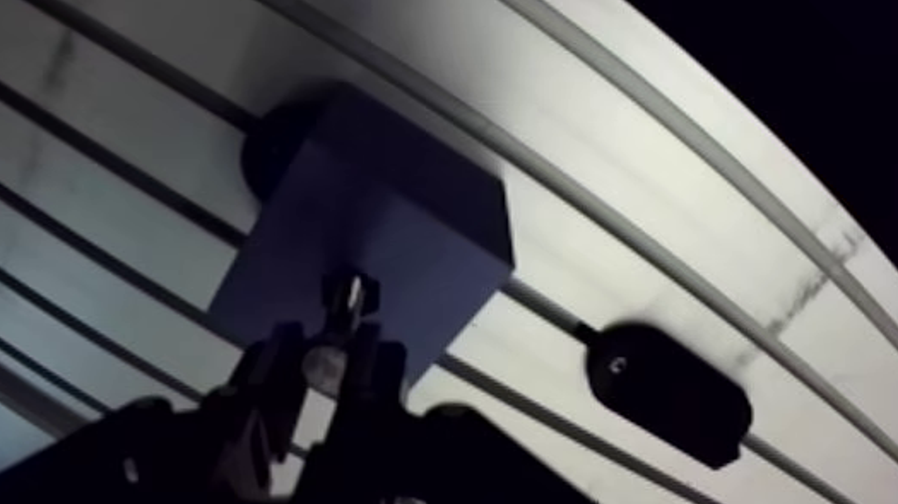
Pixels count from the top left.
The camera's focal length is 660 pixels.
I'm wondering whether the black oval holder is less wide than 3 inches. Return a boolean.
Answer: True
